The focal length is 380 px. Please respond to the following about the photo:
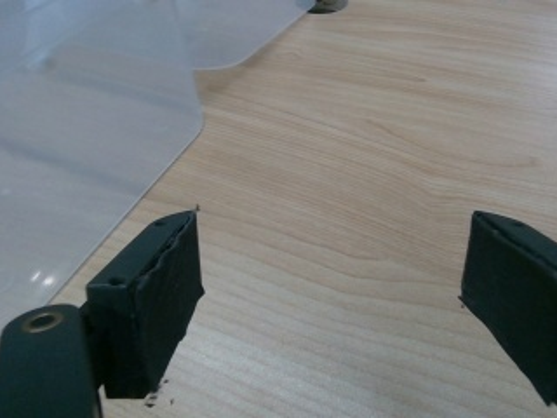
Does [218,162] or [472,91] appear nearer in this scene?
[218,162]

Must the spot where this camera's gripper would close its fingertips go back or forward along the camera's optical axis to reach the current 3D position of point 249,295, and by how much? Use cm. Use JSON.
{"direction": "forward", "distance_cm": 5.4}

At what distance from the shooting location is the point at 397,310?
0.155 m

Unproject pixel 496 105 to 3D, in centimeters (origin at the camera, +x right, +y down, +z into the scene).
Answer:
(14.2, -6.7, 23.7)

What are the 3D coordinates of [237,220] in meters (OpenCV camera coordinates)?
(-0.020, 0.006, 0.192)

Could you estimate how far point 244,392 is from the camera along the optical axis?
0.461 feet

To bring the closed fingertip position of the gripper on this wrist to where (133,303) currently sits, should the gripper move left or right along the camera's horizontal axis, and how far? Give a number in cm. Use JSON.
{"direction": "left", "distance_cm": 4.0}

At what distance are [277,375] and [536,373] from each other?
3.72 inches

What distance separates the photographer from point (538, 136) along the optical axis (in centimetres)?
21.6

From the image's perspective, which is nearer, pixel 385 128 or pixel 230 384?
pixel 230 384

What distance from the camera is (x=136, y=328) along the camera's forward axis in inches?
2.68

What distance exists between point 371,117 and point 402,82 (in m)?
0.047

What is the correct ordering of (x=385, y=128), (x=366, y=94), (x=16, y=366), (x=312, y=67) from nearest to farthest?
(x=16, y=366)
(x=385, y=128)
(x=366, y=94)
(x=312, y=67)

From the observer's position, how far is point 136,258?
0.249 feet

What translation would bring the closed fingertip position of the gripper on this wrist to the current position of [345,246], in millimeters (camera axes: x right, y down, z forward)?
(17, 11, 66)

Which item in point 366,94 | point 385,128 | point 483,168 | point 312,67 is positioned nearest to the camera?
point 483,168

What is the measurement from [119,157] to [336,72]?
0.527 ft

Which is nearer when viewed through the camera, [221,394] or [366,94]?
[221,394]

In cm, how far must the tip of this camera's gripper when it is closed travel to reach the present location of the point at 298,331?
6.0

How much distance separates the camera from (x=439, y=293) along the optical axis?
15.9cm

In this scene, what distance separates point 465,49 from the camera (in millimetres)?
283

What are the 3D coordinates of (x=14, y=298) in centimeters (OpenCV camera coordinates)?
(-11.7, 4.0, 17.3)

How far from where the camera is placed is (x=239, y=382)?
143mm

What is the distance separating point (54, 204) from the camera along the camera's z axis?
0.207 meters

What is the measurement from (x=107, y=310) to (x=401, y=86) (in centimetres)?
24.4

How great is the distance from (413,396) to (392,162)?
0.122 m

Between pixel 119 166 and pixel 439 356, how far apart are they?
0.186 metres
